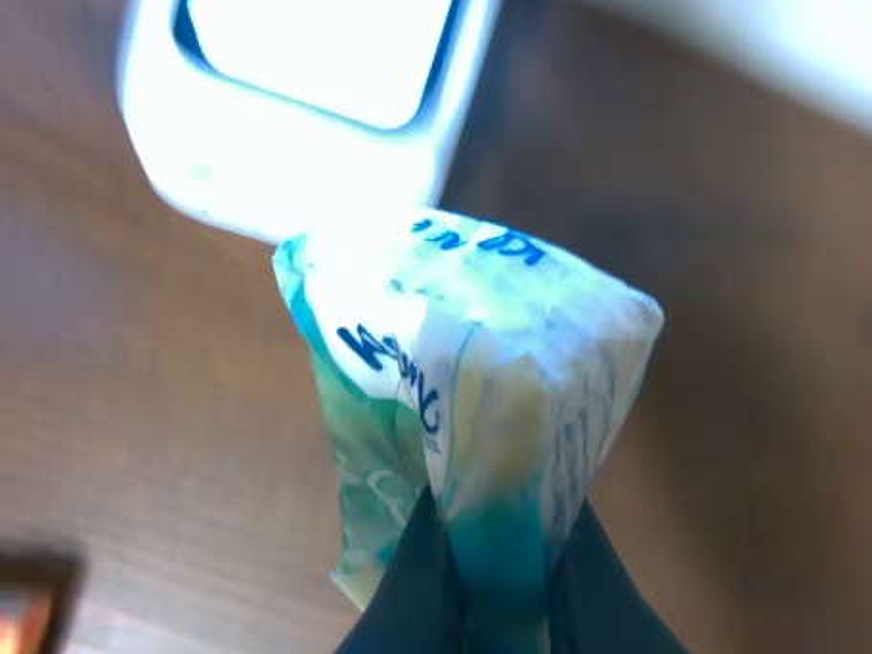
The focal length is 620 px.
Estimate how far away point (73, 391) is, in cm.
20.1
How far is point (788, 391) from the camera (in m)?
0.259
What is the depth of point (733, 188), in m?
0.267
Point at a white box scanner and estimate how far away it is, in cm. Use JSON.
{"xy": [301, 67], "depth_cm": 16.4}
